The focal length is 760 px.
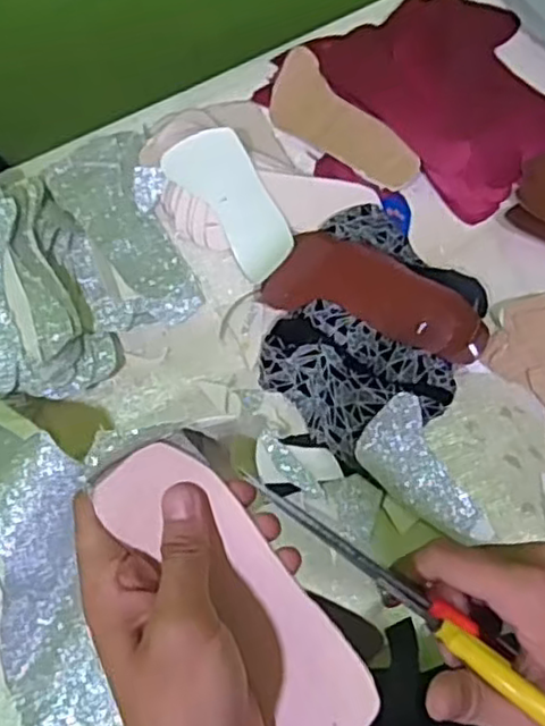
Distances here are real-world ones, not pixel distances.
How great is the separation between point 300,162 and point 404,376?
23.7cm

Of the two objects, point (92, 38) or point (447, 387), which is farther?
point (92, 38)

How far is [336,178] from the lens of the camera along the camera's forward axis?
0.739m

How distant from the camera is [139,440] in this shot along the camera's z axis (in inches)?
11.81

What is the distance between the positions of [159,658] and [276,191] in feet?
1.669

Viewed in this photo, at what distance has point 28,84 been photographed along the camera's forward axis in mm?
1342

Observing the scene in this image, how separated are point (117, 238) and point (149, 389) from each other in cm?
14.6

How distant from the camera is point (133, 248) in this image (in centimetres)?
72.9

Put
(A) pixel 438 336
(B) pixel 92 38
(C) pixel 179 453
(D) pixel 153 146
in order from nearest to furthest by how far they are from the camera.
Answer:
(C) pixel 179 453
(A) pixel 438 336
(D) pixel 153 146
(B) pixel 92 38

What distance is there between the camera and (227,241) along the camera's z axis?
0.724m

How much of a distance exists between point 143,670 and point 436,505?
429mm

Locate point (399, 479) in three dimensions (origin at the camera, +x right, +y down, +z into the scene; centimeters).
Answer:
(11.5, 10.6, 66.9)

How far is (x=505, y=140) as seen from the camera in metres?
0.736

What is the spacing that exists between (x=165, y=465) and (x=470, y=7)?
0.661 m

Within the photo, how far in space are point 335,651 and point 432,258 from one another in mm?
492

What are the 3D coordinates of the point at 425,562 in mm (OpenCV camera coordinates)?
(71, 93, 343)

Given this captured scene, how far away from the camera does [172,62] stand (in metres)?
1.194

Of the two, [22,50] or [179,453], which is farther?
[22,50]

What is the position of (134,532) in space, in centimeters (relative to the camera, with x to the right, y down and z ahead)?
(-5.8, 7.3, 32.3)

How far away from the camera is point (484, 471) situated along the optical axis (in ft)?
2.218

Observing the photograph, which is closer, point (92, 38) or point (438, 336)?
point (438, 336)

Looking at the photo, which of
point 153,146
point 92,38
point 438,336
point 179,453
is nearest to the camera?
point 179,453

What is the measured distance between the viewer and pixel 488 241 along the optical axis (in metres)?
0.726
